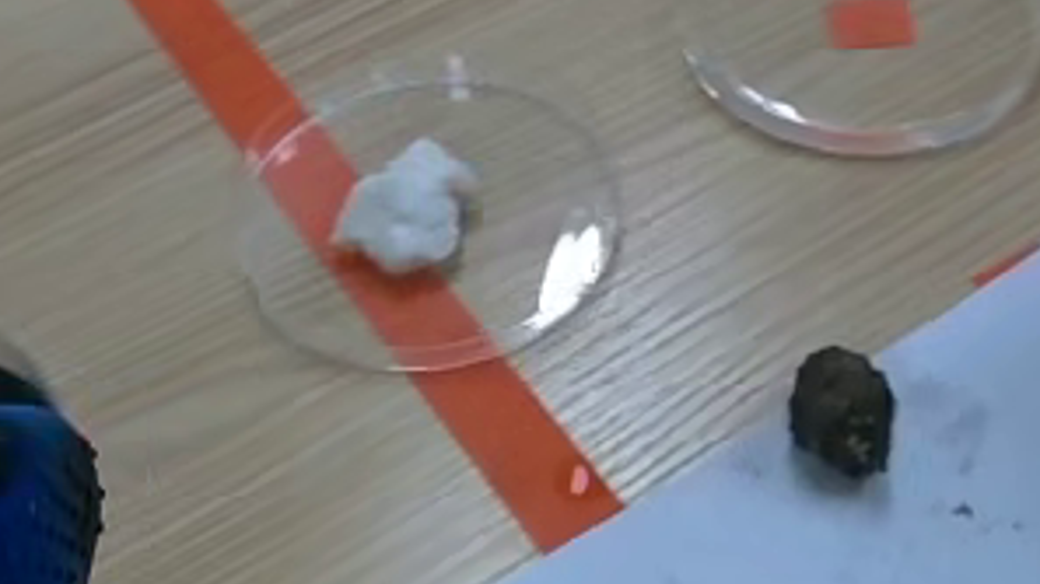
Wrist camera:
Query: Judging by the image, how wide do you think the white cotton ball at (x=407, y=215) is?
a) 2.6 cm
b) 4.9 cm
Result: a) 2.6 cm
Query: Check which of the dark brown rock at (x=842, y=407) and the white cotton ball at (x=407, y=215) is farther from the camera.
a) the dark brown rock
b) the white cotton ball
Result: b) the white cotton ball
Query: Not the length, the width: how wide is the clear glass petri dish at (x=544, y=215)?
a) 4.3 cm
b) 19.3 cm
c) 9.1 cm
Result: c) 9.1 cm
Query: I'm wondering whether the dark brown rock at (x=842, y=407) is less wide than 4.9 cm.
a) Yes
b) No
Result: a) Yes
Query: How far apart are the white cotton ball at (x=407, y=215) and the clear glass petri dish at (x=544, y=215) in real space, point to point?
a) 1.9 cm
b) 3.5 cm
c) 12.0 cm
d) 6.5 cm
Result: b) 3.5 cm
